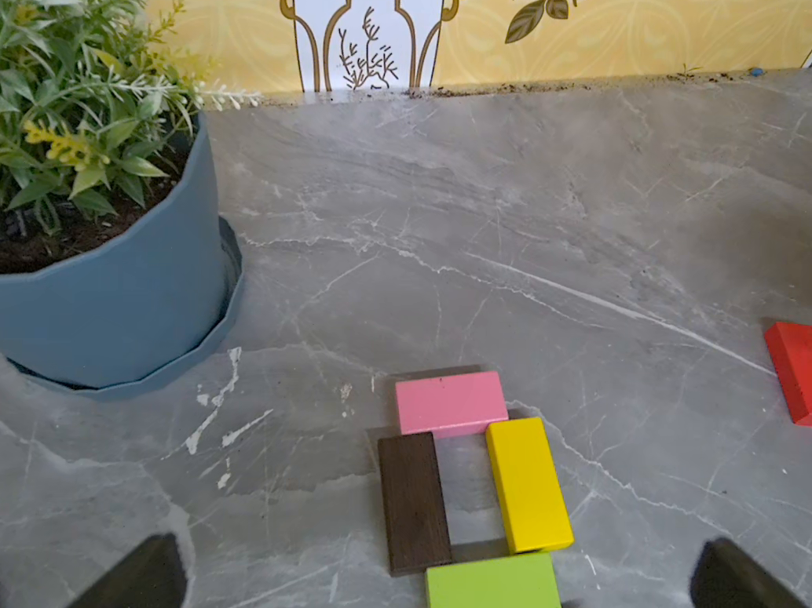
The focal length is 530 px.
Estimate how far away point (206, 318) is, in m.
0.291
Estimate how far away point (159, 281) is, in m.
0.229
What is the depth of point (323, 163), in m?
0.411
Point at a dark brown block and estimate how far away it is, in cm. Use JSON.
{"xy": [411, 500], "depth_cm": 26.0}
